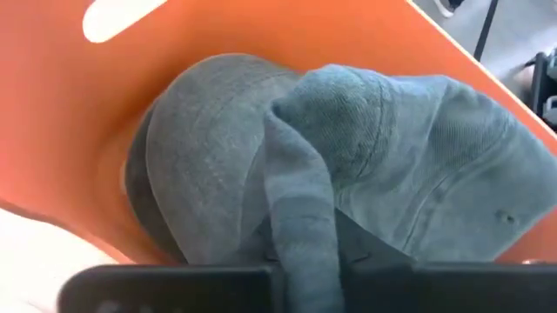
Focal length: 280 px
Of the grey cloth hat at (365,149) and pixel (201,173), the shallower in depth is the grey cloth hat at (365,149).
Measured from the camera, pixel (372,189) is 0.116 m away.
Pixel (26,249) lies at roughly 0.150 m from the camera.
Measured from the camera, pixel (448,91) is 0.124 m away.
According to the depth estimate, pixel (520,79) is 2.429 m from the camera.
